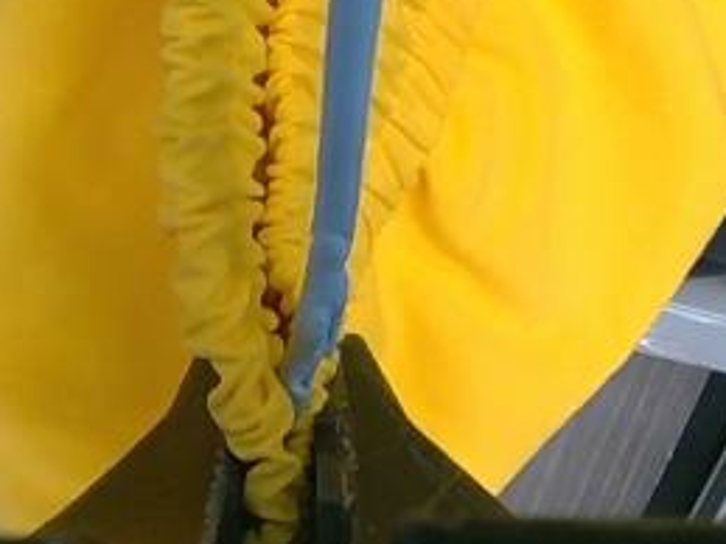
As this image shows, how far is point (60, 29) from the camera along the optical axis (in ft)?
0.496

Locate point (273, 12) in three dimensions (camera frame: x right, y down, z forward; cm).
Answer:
(-0.9, -2.7, 11.4)

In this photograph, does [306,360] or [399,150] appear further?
[399,150]

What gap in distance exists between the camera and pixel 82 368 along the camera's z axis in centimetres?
16.3

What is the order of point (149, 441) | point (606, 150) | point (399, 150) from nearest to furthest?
point (149, 441) < point (399, 150) < point (606, 150)

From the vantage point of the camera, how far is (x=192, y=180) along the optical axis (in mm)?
111

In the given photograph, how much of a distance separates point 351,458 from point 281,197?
30mm

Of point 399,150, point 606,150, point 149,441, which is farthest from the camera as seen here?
point 606,150

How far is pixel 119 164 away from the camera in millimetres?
158

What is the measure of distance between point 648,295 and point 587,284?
0.013 meters

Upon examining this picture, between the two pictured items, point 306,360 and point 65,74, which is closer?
point 306,360

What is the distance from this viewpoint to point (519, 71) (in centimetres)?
17.5

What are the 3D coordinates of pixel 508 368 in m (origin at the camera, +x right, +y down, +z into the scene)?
(0.024, 0.016, 0.182)

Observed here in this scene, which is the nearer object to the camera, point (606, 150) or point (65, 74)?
point (65, 74)

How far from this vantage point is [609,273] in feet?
0.609

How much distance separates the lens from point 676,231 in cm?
18.9

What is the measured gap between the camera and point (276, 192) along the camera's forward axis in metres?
0.114

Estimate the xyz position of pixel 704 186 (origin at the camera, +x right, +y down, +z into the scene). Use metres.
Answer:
(0.058, -0.015, 0.188)

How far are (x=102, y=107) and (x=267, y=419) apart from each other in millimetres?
69

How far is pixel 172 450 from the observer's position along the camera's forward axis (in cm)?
10.0

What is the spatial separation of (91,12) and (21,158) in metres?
0.023

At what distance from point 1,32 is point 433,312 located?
78 mm

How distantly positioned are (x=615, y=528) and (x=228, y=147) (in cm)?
8.1
